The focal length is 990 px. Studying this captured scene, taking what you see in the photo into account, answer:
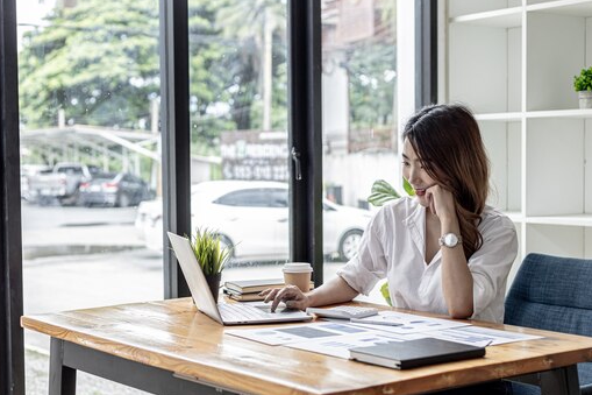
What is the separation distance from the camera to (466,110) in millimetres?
2753

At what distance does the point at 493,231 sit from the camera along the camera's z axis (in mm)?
2685

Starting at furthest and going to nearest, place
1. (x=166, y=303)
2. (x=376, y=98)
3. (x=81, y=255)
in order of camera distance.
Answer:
1. (x=376, y=98)
2. (x=81, y=255)
3. (x=166, y=303)

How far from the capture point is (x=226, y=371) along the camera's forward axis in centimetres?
188

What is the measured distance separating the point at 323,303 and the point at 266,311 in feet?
0.84

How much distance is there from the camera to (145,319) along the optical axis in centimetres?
257

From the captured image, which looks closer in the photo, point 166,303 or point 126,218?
point 166,303

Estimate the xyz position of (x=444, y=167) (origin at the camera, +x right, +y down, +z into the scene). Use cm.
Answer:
(40, -8, 269)

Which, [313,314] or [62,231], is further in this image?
[62,231]

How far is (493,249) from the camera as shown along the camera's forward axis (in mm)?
2659

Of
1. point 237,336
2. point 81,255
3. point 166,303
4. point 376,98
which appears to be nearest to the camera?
point 237,336

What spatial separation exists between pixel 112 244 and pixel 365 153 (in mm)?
1198

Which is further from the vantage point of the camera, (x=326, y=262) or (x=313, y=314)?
(x=326, y=262)

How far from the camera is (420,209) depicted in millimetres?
2814

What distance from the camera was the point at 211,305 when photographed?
2508mm

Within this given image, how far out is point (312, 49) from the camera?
3.88m

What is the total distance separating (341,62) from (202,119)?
27.4 inches

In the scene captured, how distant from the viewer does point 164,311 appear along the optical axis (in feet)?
8.92

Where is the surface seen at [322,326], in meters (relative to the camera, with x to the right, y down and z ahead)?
(0.06, 0.31, 2.38)

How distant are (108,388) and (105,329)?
1.11 metres

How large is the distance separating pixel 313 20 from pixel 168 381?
2.10 m

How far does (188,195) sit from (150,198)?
138 mm

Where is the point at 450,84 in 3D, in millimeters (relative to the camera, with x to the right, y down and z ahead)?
(663, -483, 4254)
